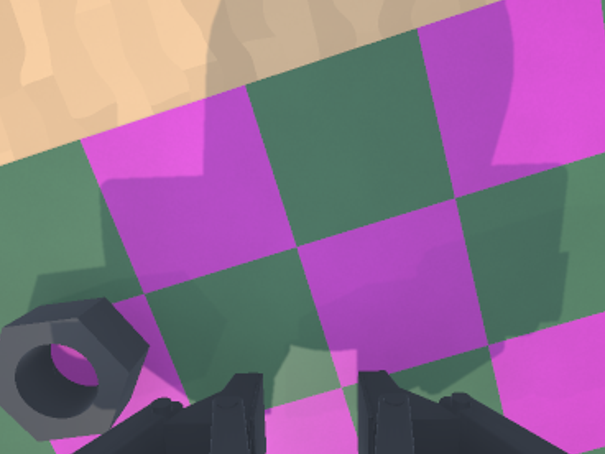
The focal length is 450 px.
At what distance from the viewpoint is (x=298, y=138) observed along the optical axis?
119 millimetres

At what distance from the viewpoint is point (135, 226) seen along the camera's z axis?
122mm

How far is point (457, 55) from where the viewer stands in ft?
0.383

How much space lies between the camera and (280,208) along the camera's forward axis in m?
0.122

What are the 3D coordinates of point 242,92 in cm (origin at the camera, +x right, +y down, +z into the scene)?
(-1.5, -3.3, 11.7)

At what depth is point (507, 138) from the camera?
0.120 meters

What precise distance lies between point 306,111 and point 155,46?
0.040m

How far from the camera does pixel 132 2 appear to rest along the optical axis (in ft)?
0.375

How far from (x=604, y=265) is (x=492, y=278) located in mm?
31

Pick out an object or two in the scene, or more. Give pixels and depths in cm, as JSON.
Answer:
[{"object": "nut", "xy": [48, 387], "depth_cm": 12.1}]

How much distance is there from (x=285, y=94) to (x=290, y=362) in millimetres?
74

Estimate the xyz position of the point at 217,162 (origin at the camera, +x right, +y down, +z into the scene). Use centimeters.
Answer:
(-2.2, -1.7, 12.0)

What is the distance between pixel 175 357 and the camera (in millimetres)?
128

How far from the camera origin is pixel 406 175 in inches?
4.77
